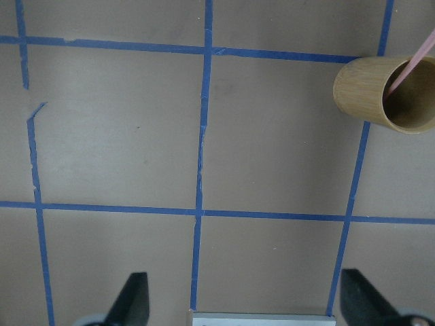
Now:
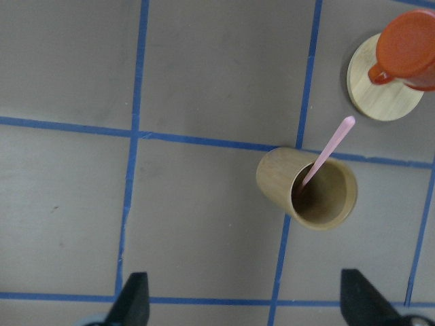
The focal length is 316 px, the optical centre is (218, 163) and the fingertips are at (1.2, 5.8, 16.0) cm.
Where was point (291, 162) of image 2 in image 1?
[380, 64]
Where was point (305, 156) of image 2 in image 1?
[396, 57]
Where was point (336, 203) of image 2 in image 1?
[427, 108]
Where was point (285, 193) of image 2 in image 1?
[375, 96]
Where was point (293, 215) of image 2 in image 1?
[383, 120]
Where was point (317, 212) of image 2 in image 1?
[405, 120]
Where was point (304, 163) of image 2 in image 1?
[398, 61]
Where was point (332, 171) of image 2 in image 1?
[427, 72]
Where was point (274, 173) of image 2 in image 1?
[358, 80]
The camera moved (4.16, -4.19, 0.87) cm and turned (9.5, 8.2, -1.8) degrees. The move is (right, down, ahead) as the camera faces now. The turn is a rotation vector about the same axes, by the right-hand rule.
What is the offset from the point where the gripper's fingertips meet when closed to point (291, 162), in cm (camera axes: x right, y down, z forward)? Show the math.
Match in image 1: (380, 64)
Lens distortion: small
Corrected for the turn = (380, 64) rotated by (-9.5, -8.2, 1.8) degrees = (324, 127)
Disparity in y = 127 − 162 = -35 px
Pixels from centre = 127 − 163 = -36 px
Depth = (focal length × move down − pixels from centre × move ahead) ÷ disparity = (316 × (-4.19) − (-36) × 0.87) ÷ (-35) = (-1324.04 − (-31.32)) ÷ (-35) = -1292.72 ÷ (-35) = 36.9 cm
Right of the camera ≈ 8.4 cm
Down from the camera ≈ 0.0 cm
From the fingertips = (right, down, depth) − fingertips = (8.4, 0.0, 36.9) − (1.2, 5.8, 16.0) = (7.2, -5.8, 20.9) cm
Is that point where the fingertips would close? no
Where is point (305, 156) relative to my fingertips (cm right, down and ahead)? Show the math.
Match in image 1: (396, 57)
Lens distortion: small
Corrected for the turn = (396, 57) rotated by (-9.5, -8.2, 1.8) degrees = (337, 122)
Disparity in y = 122 − 156 = -34 px
Pixels from centre = 122 − 163 = -41 px
Depth = (focal length × move down − pixels from centre × move ahead) ÷ disparity = (316 × (-4.19) − (-41) × 0.87) ÷ (-34) = (-1324.04 − (-35.67)) ÷ (-34) = -1288.37 ÷ (-34) = 37.9 cm
Right of the camera = (x − centre x) × depth ÷ focal length = (305 − 218) × 37.9 ÷ 316 = 10.4 cm
Down from the camera = (y − centre y) × depth ÷ focal length = (156 − 163) × 37.9 ÷ 316 = -0.8 cm
From the fingertips = (right, down, depth) − fingertips = (10.4, -0.8, 37.9) − (1.2, 5.8, 16.0) = (9.2, -6.6, 21.9) cm
Is that point where the fingertips would close? no
